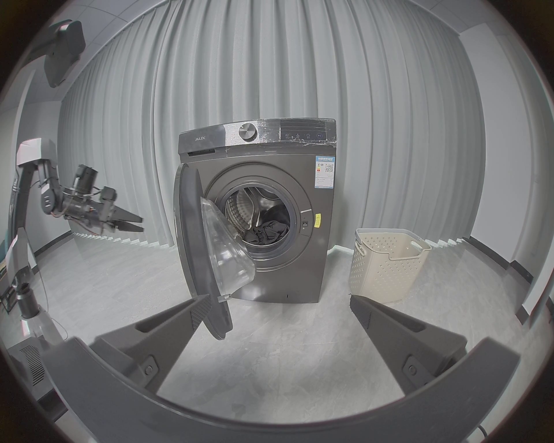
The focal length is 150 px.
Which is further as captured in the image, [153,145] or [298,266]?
[153,145]

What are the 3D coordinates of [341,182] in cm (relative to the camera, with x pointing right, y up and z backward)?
(47.4, 28.8, -103.7)

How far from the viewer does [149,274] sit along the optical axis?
89.4 cm

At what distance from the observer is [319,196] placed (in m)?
0.512

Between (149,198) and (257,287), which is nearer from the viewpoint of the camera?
(257,287)

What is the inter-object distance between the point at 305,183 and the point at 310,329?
2.081 ft

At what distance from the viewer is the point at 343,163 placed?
38.78 inches

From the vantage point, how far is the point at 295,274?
2.122 ft

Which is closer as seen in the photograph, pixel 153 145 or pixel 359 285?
pixel 359 285

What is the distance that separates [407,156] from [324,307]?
4.063ft

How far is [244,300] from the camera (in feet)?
2.474

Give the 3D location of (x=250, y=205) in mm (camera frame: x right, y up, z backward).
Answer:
(-150, 91, -850)

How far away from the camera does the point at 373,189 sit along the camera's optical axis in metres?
1.008

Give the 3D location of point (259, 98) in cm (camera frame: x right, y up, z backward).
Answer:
(-12.0, 84.3, -84.7)

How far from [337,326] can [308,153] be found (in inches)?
29.54

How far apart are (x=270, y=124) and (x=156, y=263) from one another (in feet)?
4.403

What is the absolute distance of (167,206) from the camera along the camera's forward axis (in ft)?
3.649

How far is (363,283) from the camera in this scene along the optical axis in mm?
639

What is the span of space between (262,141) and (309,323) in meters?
0.790

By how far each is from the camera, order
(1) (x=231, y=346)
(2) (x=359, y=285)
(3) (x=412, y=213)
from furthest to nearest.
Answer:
(3) (x=412, y=213), (2) (x=359, y=285), (1) (x=231, y=346)

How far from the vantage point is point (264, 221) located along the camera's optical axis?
0.873 meters

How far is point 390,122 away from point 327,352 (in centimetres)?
142.6

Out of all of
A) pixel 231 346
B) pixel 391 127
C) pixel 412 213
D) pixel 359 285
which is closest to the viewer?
pixel 231 346
